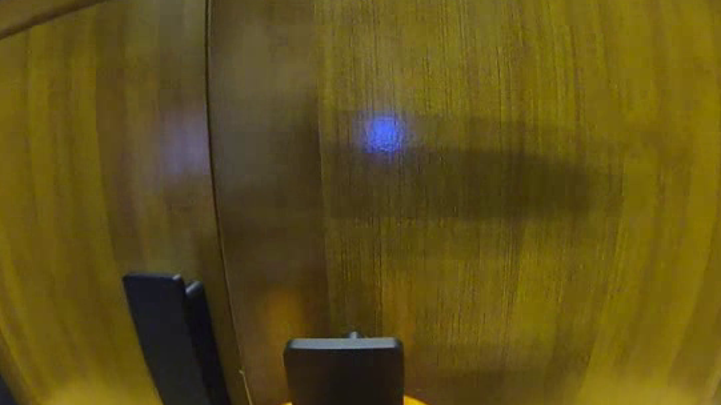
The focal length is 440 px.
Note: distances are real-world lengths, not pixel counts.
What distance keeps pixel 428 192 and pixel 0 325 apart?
325 millimetres

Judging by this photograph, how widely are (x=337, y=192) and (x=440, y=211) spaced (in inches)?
1.76

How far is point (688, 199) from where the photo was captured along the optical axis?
0.173 m

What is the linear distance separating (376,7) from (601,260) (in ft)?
0.550

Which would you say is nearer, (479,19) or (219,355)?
(479,19)

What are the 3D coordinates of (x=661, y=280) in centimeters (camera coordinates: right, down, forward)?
(16.2, 4.6, 18.4)

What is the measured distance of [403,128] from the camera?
0.567 ft

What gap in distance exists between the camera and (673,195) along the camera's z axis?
17.4 centimetres

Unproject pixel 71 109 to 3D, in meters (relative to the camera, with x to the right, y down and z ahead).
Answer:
(-0.148, -0.056, 0.178)

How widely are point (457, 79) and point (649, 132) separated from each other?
0.099 m

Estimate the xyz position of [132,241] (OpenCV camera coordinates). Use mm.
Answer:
(-114, 22, 191)

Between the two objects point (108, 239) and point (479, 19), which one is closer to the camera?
point (479, 19)

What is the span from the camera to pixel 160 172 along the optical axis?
18.1 centimetres

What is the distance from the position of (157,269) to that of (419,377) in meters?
0.147

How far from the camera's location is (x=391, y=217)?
0.596ft

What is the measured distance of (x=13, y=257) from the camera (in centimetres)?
20.5

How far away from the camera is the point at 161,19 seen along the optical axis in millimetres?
164

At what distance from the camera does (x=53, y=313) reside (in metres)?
0.212

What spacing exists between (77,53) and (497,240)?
9.12 inches

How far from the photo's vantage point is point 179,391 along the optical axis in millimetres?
170
